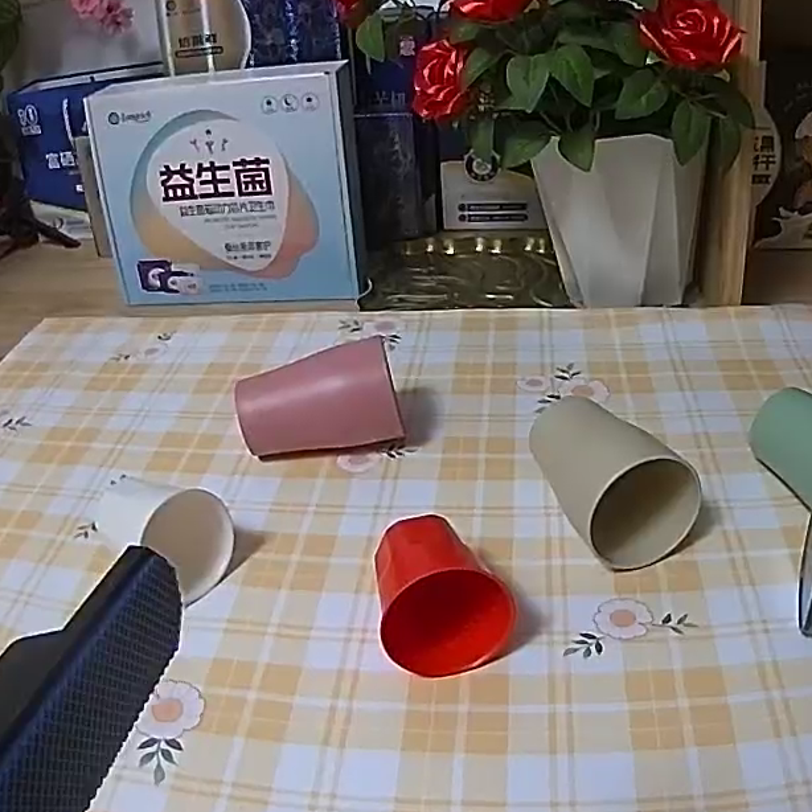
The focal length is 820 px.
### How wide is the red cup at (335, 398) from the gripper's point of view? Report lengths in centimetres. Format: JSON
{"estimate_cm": 6.4}

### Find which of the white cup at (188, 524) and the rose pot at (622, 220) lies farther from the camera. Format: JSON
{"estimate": "rose pot"}

